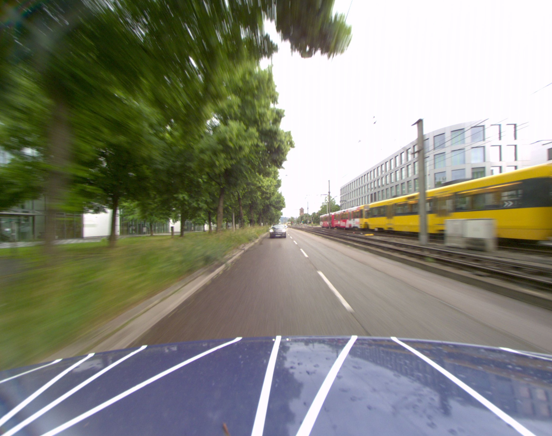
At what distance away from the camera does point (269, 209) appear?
1764 inches

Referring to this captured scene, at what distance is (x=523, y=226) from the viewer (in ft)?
29.8

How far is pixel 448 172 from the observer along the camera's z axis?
40.1m

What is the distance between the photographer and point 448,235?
11.2 meters

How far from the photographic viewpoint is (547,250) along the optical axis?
30.9 ft

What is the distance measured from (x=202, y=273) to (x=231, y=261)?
2.55m

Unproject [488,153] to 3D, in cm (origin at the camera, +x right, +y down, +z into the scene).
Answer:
(3568, -1069, 3743)

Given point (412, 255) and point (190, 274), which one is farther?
point (412, 255)

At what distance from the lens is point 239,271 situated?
7.81 m

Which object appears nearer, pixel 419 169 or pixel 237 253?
pixel 237 253

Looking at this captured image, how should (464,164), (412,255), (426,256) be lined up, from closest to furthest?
(412,255) → (426,256) → (464,164)

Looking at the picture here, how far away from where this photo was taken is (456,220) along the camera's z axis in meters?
12.7

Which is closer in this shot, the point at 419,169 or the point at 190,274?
the point at 190,274

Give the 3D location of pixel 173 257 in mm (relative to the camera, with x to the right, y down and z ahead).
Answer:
(-2908, 1121, 6369)

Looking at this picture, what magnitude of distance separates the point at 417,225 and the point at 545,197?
840cm

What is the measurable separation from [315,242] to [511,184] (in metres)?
10.9

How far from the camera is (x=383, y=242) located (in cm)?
1430

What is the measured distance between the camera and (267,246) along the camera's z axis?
15.4 metres

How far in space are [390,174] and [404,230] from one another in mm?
44831

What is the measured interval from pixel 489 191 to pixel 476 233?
5485 mm

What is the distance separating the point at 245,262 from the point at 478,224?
33.5 feet

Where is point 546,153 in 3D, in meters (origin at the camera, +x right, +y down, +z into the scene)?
(48.98, -11.57, 40.20)

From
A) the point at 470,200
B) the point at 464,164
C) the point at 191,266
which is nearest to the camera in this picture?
the point at 191,266
